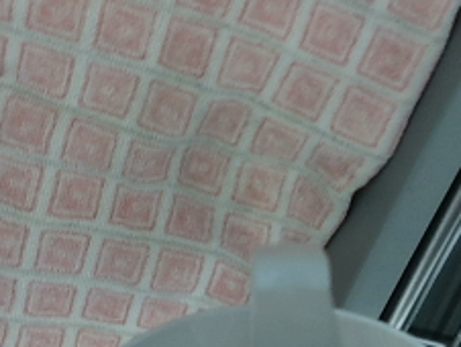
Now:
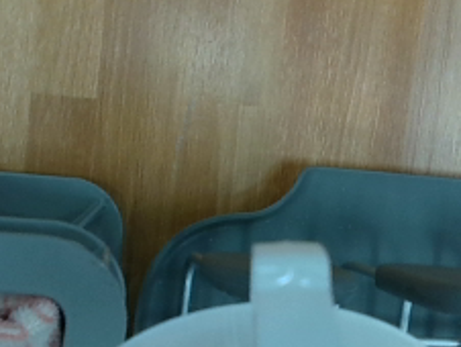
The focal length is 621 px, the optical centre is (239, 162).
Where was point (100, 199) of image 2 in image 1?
out of view
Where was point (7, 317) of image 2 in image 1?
out of view
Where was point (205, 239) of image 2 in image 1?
out of view
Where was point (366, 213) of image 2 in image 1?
out of view
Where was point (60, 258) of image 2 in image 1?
out of view
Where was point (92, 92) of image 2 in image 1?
out of view
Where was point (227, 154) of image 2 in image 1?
out of view
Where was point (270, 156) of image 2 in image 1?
out of view
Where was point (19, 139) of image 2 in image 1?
out of view
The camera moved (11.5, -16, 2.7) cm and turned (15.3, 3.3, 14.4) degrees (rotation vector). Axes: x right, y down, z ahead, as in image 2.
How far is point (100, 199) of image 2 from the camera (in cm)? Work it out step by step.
Match in image 1: out of view, so can't triangulate
Depth ≈ 26.5 cm
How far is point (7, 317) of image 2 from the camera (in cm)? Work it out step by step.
Match in image 1: out of view, so can't triangulate
Depth ≈ 16.4 cm
